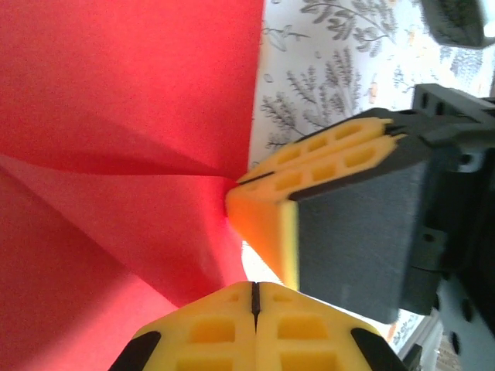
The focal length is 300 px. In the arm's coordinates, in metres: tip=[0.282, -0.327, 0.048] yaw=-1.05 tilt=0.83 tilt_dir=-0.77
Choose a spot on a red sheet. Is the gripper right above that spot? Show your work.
Red sheet: pixel (126, 96)
Spot straight below the gripper: (199, 265)
Offset right in the image ≈ -0.020 m
Offset up in the image ≈ 0.061 m
Image right, in the arm's axes = (cos(yaw), sin(yaw)) = (cos(-1.05), sin(-1.05)) = (0.498, -0.867)
Image up, in the arm's axes = (-sin(yaw), cos(yaw)) = (0.867, 0.498)
Move = offset right × image right + offset up × image up = -0.020 × (0.498, -0.867) + 0.061 × (0.867, 0.498) = (0.043, 0.048) m
Goal = tip + move = (0.282, -0.327) + (0.043, 0.048) = (0.325, -0.279) m
Length of the move = √(0.043² + 0.048²) = 0.064 m
Lined up (within 0.02 m)? 0.064 ≥ 0.02, so no
